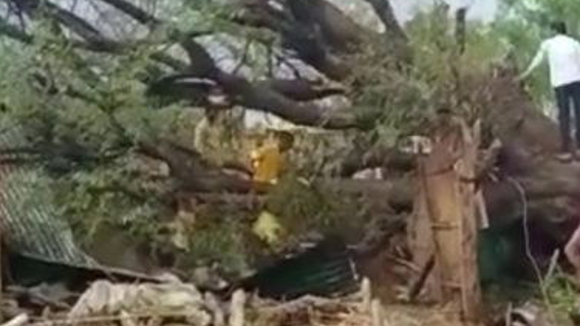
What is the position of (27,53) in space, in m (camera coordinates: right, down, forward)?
(-2.42, -1.01, 15.20)

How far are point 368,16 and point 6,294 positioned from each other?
4426 mm

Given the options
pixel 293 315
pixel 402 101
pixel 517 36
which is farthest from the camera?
pixel 517 36

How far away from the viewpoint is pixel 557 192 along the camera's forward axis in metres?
15.5

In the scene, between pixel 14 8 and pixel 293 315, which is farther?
pixel 14 8

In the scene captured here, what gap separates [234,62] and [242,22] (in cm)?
59

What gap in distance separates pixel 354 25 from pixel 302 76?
795mm

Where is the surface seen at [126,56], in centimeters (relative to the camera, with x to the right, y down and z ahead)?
(-153, -100, 1536)

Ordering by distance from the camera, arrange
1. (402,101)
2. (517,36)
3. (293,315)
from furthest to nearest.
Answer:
1. (517,36)
2. (402,101)
3. (293,315)

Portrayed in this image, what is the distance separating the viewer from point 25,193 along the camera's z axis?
16966 mm

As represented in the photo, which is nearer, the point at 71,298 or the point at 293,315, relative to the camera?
the point at 293,315

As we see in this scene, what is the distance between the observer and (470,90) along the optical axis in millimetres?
15221

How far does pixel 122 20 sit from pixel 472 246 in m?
4.46

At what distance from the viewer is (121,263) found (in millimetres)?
16989

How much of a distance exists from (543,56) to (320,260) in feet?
9.78

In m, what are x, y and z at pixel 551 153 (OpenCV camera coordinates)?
(2.55, -0.09, 15.90)

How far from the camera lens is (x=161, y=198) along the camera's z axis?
53.2 feet

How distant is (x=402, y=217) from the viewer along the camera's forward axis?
15.9 metres

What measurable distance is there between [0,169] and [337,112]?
330 cm

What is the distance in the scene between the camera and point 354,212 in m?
16.2

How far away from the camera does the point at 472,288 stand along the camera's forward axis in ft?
43.3

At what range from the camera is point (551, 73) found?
16.0 meters

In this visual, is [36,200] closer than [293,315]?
No
